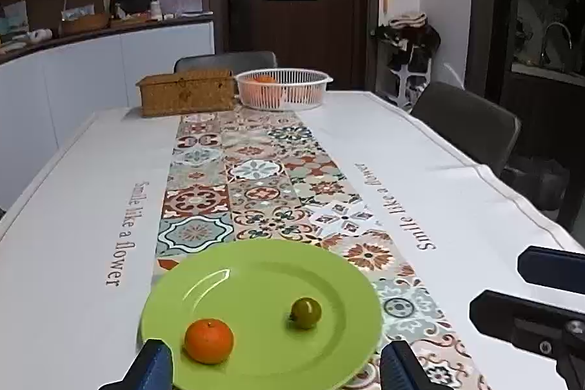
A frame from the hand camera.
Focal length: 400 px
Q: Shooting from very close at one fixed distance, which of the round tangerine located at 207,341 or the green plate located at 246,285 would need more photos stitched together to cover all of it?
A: the green plate
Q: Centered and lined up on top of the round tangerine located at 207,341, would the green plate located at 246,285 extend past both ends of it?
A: yes
